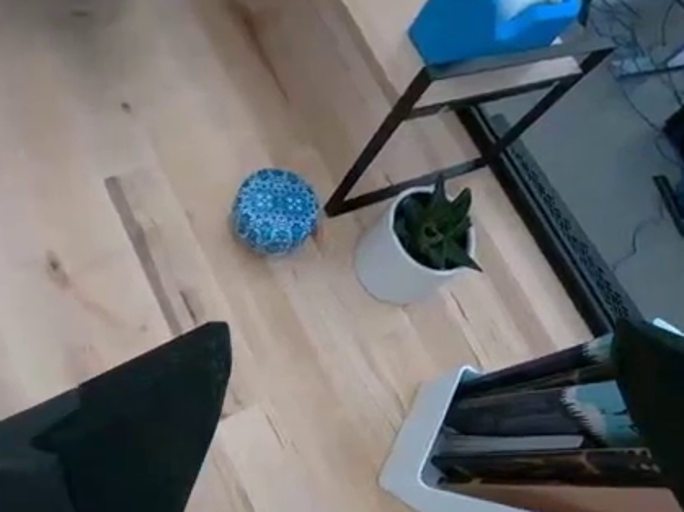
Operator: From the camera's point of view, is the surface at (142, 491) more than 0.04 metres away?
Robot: Yes
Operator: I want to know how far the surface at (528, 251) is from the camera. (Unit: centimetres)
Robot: 52.9 centimetres
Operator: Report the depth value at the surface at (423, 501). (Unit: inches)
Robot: 13.9 inches
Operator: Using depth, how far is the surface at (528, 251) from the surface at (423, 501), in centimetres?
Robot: 27.8 centimetres
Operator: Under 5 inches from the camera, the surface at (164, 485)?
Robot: Yes
